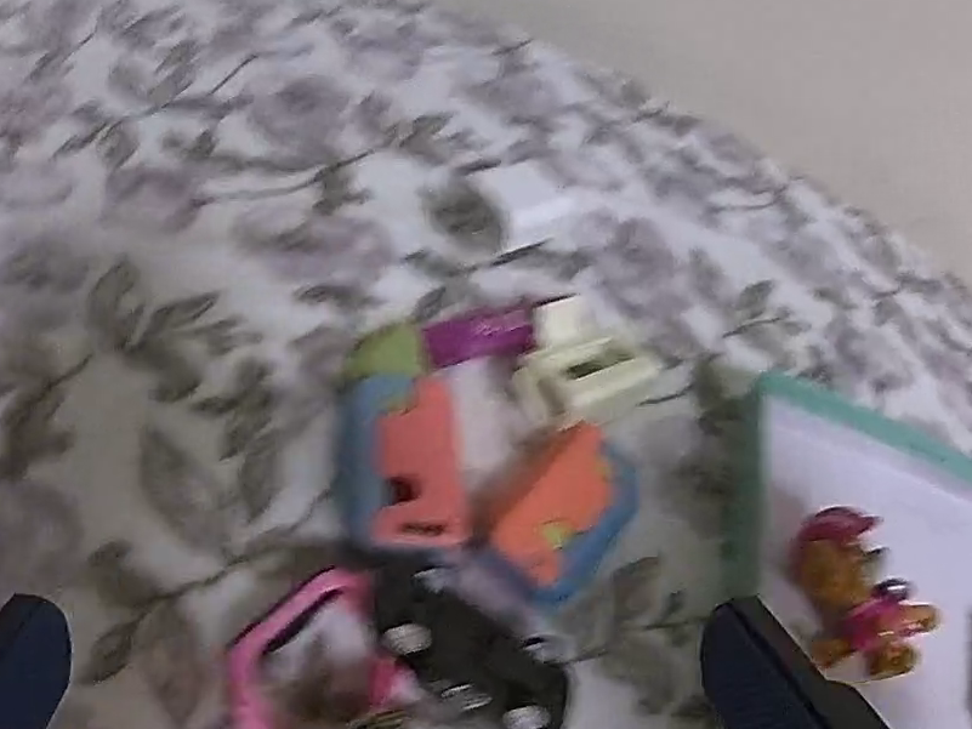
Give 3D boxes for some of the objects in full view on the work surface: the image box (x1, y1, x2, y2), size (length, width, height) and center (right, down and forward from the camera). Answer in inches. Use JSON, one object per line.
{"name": "orange blue toy block", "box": [339, 375, 471, 553], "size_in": [2.7, 1.6, 0.8], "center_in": [-1.2, 1.5, 10.4]}
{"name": "white eraser", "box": [533, 295, 603, 353], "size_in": [1.9, 0.7, 1.1], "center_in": [1.6, -0.6, 12.8]}

